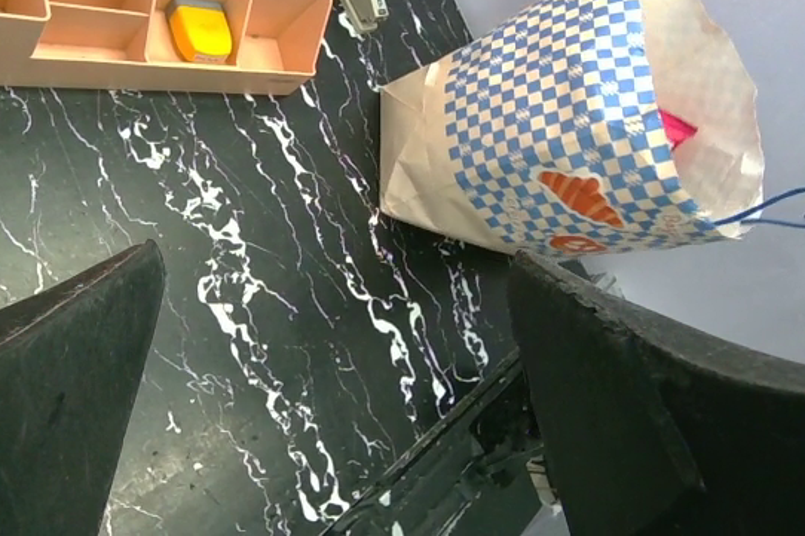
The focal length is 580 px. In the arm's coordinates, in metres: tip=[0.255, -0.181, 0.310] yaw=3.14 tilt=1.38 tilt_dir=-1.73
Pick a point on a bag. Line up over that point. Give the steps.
Bag: pixel (525, 141)
Going straight down, the gripper lands at: (35, 375)
Gap right in the image ≈ 0.282 m
Gap up in the image ≈ 0.188 m
Image right, in the arm's axes = (cos(yaw), sin(yaw)) = (cos(3.14), sin(3.14)) = (-1.000, 0.002)
Image up, in the arm's axes = (-sin(yaw), cos(yaw)) = (-0.002, -1.000)
Move = gap right * image right + gap up * image up = 0.282 * (-1.000, 0.002) + 0.188 * (-0.002, -1.000) = (-0.282, -0.187) m
Target = tip + move = (0.255, -0.181) + (-0.282, -0.187) = (-0.027, -0.368) m
Length of the move = sqrt((-0.282)^2 + (-0.187)^2) = 0.338 m
Lined up before the move (within 0.02 m)? 0.338 >= 0.02, so no
